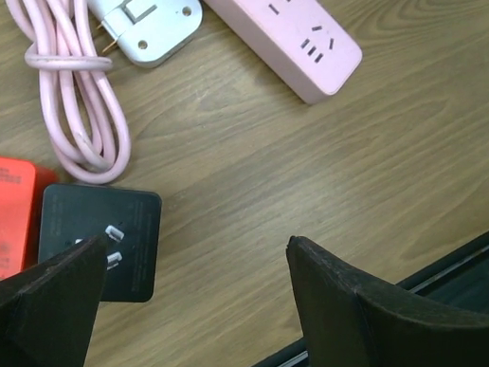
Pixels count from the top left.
Do your fingertips sit right of the white plug near (x=142, y=12)? Yes or no?
yes

Relative to the photo, should the black plug adapter near (x=135, y=212) be pushed down or up so it arrives at the white plug near (x=142, y=12)?
up

The black plug adapter near (x=135, y=212) right or left of gripper?
left

Hey, if I nudge the gripper 0.07 m forward, are the fingertips going to end up short of the white plug near (x=142, y=12)? Yes or no?
yes

